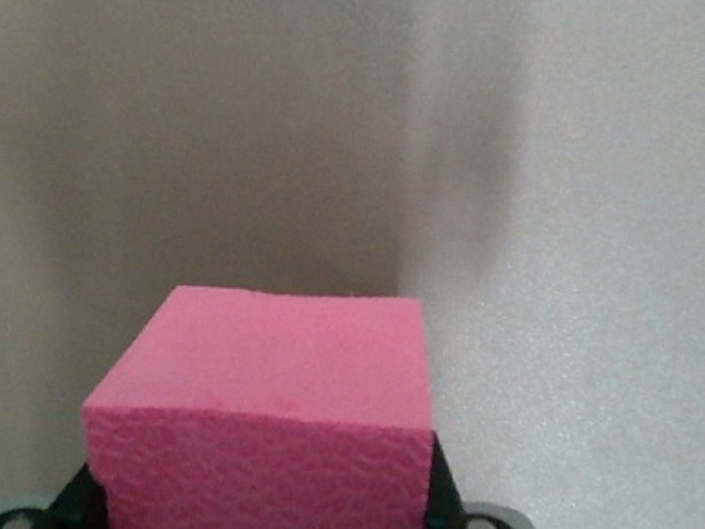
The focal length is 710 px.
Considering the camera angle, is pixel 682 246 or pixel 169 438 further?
pixel 682 246

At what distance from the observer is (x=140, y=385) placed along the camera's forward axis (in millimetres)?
127

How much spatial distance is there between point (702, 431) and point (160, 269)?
0.525ft

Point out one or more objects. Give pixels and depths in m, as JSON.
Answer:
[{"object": "red block", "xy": [262, 504], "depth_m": 0.124}]

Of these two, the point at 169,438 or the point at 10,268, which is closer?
the point at 169,438

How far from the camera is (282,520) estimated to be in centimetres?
12.5

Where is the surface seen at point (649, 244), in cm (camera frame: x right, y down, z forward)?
(7.8, -0.6, 19.1)

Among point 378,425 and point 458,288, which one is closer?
point 378,425

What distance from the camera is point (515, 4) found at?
179 mm

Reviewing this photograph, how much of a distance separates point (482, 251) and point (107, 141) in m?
0.11

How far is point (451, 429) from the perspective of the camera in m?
0.21

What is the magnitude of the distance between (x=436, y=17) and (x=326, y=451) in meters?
0.12

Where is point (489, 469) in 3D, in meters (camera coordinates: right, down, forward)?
(0.040, 0.060, 0.214)

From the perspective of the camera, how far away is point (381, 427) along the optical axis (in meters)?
0.12

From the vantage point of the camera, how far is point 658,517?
0.21 metres

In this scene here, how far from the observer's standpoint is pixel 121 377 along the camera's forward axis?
12.9 centimetres

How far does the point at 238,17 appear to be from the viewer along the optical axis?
188 millimetres

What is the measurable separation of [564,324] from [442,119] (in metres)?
0.07
